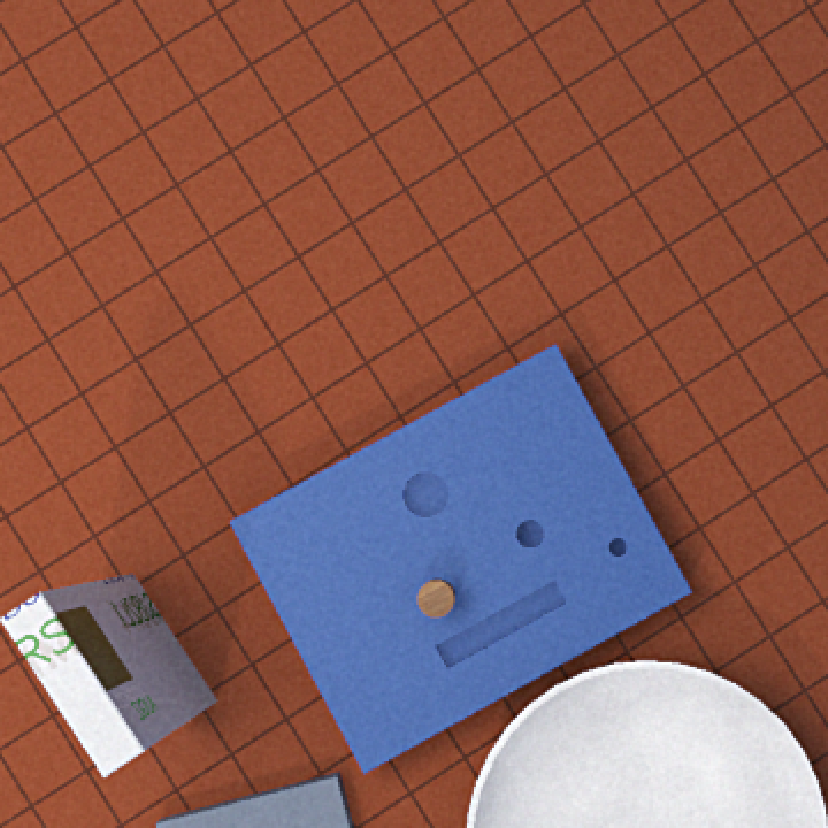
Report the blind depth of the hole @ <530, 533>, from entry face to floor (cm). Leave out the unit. 1
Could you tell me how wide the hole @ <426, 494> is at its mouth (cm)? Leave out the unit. 2
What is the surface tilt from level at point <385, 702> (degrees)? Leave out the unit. 0
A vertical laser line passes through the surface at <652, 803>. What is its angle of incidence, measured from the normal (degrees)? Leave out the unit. 0
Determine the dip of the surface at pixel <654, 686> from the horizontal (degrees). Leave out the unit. 51
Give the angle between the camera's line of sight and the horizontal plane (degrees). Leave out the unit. 85
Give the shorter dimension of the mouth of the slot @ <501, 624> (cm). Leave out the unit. 1
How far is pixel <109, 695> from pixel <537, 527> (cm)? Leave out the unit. 21
